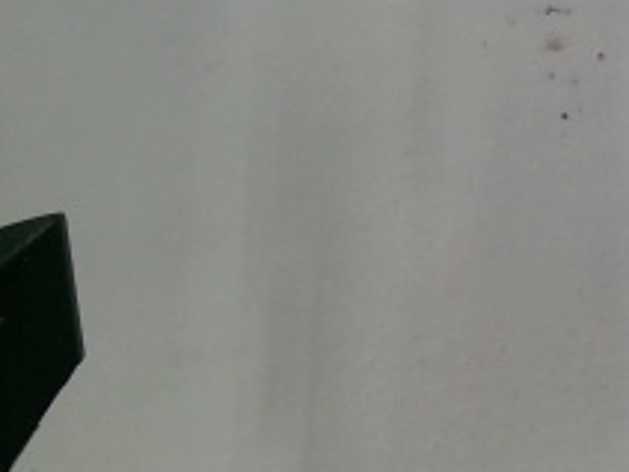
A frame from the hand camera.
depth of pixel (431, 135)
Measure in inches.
7.7 in.
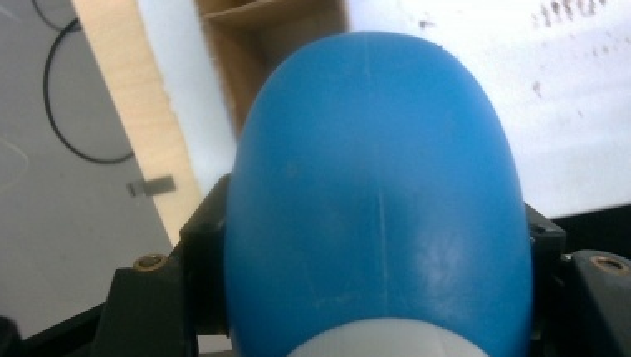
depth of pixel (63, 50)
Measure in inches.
43.7 in.
